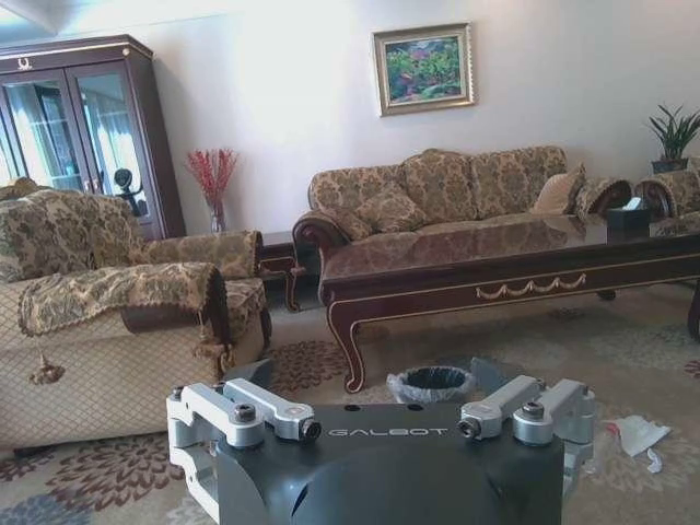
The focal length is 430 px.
Operator: How far from the camera would you say the spot at (502, 36) is, in metres?
Robot: 3.50
Operator: Of the two, the spot at (408, 323) and the spot at (341, 160), which is closest to the camera?
Robot: spot at (408, 323)
Operator: I need the depth offset of the spot at (569, 313) relative to the spot at (357, 293), please. In metres, please.
Robot: 0.67
